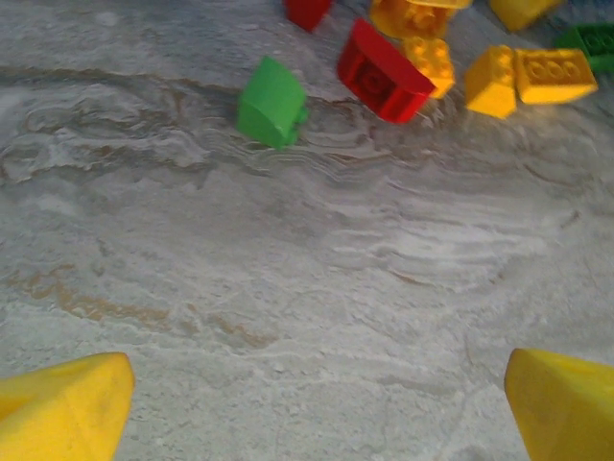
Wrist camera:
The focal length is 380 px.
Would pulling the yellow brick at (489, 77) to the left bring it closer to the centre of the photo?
Yes.
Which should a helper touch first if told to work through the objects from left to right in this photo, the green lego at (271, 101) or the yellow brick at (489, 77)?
The green lego.
